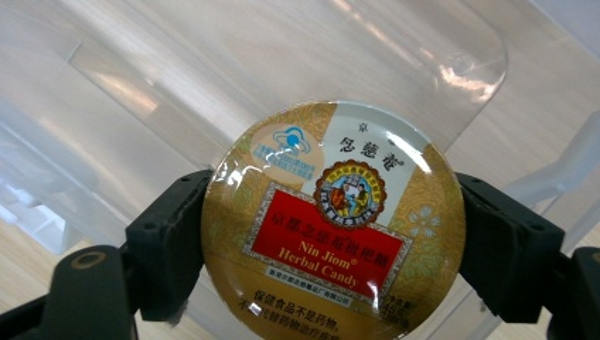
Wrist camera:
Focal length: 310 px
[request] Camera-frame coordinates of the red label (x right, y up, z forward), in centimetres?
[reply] (1.1, -2.0, 6.9)
